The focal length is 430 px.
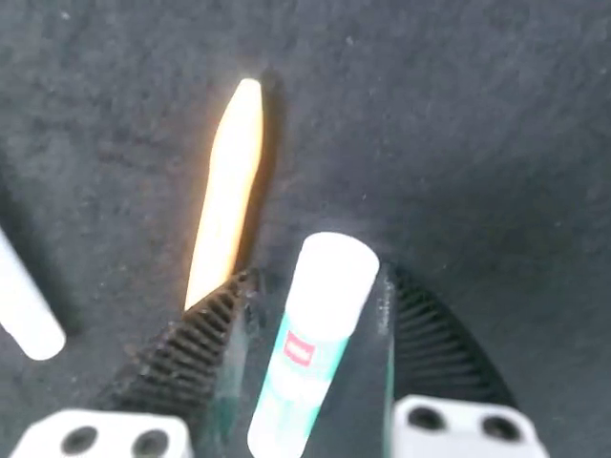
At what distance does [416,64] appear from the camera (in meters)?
0.096

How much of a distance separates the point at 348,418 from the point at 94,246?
103 mm

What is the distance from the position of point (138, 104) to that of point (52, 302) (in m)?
0.074

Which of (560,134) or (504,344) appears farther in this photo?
(504,344)

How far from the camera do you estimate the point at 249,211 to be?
117 millimetres

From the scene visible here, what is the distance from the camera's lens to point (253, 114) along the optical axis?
99mm

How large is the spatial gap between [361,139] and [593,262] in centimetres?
7.1

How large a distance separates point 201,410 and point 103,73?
7.9 centimetres

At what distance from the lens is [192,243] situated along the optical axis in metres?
0.123

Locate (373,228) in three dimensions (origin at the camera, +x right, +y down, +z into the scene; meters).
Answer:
(0.020, 0.002, 0.116)

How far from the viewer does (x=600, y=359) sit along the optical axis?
130 millimetres

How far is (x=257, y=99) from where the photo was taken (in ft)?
0.323

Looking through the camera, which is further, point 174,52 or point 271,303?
point 271,303

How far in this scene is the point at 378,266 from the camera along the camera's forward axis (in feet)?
0.395

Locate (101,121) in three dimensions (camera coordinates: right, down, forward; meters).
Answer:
(-0.049, -0.025, 0.108)

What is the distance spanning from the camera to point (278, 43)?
9.6 cm

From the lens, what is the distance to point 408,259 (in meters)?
0.119

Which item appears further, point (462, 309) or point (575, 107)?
point (462, 309)

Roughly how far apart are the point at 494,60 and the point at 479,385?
68 millimetres

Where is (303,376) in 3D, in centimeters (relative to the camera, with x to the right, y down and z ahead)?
(0.1, 4.3, 12.2)

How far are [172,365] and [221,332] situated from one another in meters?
0.014
